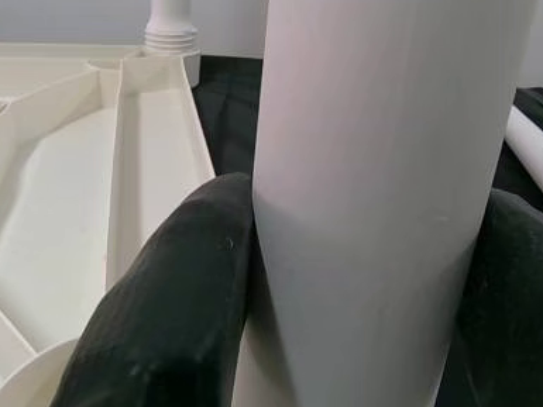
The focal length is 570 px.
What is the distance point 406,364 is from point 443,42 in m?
0.045

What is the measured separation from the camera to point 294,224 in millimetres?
74

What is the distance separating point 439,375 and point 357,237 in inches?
1.31

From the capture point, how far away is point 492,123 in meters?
0.070

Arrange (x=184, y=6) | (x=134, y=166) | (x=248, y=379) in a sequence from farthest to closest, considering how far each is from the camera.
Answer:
(x=184, y=6) → (x=134, y=166) → (x=248, y=379)

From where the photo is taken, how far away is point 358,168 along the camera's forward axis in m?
0.068

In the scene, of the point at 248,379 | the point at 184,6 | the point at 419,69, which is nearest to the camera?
the point at 419,69

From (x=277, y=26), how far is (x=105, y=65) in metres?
0.432

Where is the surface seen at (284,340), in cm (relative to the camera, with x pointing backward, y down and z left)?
(-8.2, 1.9, -0.2)

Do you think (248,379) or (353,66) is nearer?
(353,66)

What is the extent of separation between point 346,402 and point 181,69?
41.1cm

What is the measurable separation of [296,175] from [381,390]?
3.4cm

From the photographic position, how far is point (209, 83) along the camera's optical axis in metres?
0.521

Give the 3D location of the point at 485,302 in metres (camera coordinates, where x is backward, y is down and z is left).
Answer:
(-0.076, 0.013, -0.029)

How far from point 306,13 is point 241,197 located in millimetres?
29

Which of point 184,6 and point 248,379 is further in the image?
point 184,6

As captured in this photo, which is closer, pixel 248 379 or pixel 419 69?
pixel 419 69

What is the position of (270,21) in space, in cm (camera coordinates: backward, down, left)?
(-7.3, -2.4, 0.0)

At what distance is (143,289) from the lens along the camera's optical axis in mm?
64

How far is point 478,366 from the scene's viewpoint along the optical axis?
0.260ft

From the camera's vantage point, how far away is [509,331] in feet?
0.228

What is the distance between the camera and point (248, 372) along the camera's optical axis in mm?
90

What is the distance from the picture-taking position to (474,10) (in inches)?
2.41
